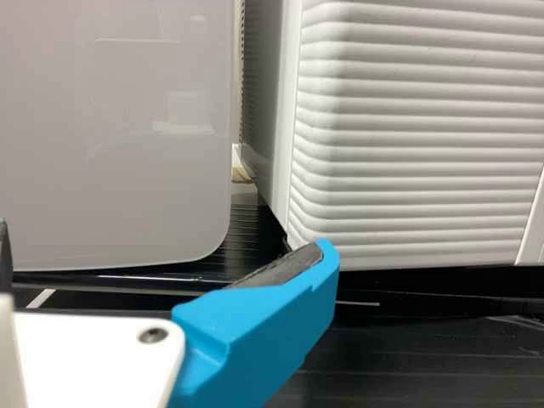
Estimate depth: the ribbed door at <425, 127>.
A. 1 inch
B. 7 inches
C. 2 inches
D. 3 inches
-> B. 7 inches
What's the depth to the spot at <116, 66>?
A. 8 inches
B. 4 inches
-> A. 8 inches
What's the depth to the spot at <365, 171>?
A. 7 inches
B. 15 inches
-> A. 7 inches
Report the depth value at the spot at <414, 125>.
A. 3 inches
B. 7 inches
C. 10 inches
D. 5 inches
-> B. 7 inches
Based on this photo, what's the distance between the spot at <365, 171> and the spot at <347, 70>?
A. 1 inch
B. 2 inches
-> B. 2 inches
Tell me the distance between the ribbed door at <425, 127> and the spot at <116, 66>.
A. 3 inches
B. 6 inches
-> B. 6 inches
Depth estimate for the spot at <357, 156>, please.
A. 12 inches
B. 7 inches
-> B. 7 inches
